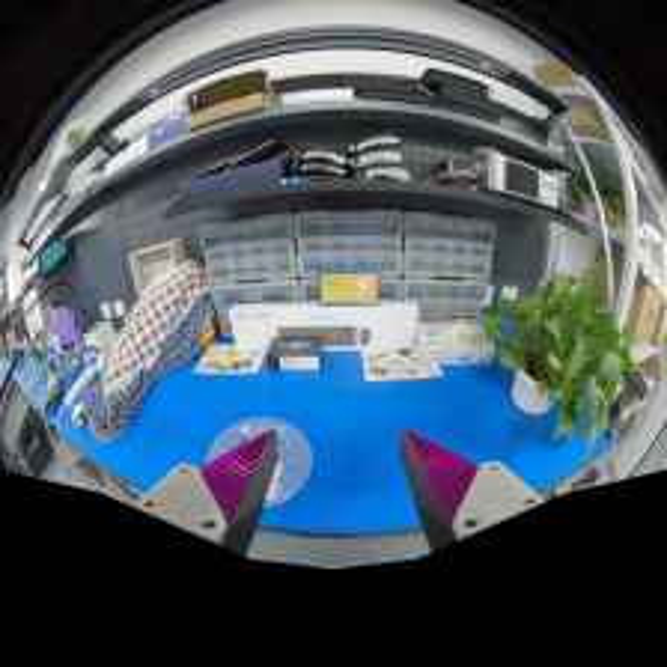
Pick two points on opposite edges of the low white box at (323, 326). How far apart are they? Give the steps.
Physical size ≈ 52.3 cm
Opposite edges: (233, 328), (415, 325)
Size in pixels = √((415 − 233)² + (328 − 325)²) = 182 px
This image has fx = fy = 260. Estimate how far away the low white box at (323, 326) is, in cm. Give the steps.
Depth = focal length × physical size / size in pixels = 260 × 52.3 / 182 = 74.7 cm
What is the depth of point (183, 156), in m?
0.641
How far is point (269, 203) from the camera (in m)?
0.754
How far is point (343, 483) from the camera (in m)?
0.399
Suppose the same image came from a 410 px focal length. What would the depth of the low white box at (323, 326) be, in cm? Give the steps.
Depth = focal length × physical size / size in pixels = 410 × 52.3 / 182 = 117.8 cm
